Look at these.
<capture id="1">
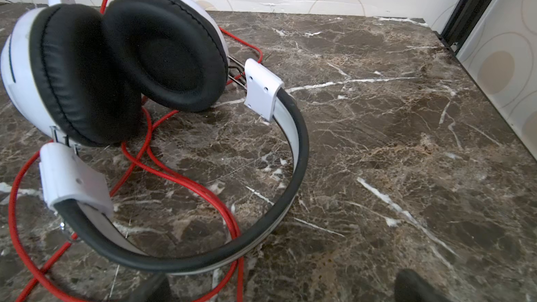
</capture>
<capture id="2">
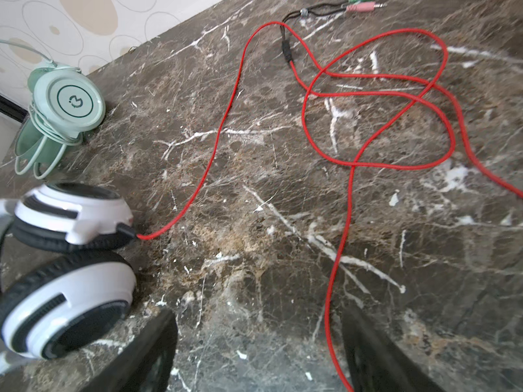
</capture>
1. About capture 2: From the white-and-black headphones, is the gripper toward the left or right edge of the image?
Right.
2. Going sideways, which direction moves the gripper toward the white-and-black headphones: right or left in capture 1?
Left.
